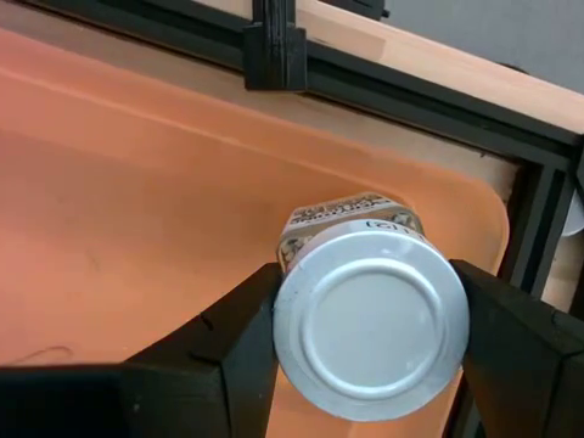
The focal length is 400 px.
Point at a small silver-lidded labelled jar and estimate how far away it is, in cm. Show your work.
Location: (370, 323)
Endpoints: (275, 307), (467, 307)
Span in the image = 467 − 275 = 192 px
True span ≈ 4.4 cm
Distance from the camera = focal length × true span / span in the image = 400 × 4.4 / 192 = 9.2 cm
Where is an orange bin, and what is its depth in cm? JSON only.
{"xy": [130, 184], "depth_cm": 18.1}
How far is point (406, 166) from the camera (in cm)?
19.5
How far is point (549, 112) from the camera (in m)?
0.203
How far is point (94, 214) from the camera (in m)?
0.180
